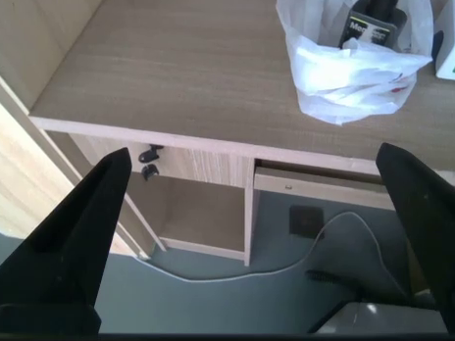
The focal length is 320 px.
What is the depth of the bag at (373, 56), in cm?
35.4
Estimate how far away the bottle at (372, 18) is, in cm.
34.2
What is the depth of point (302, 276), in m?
0.918
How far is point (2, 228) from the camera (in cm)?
89.4
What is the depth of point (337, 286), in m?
0.901
